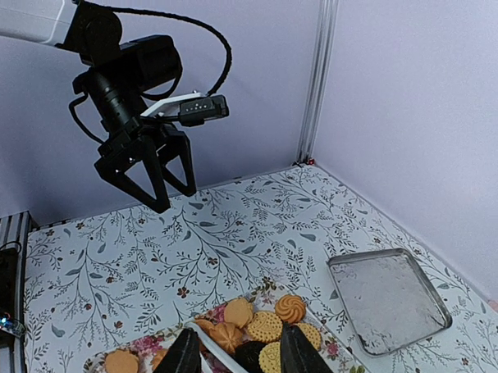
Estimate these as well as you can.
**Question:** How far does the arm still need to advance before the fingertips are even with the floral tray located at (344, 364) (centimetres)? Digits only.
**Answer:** 11.0

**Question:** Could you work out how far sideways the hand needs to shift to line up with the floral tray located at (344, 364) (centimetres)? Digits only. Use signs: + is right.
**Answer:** +13.5

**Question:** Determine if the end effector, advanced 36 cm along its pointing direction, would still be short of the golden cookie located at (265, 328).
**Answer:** Nope

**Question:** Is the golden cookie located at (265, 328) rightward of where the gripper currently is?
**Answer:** Yep

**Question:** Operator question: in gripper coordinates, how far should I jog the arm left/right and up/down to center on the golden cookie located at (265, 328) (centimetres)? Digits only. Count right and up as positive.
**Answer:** [+3.6, -20.4]

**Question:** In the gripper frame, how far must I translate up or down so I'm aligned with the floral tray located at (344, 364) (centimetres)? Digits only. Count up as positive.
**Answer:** -23.1

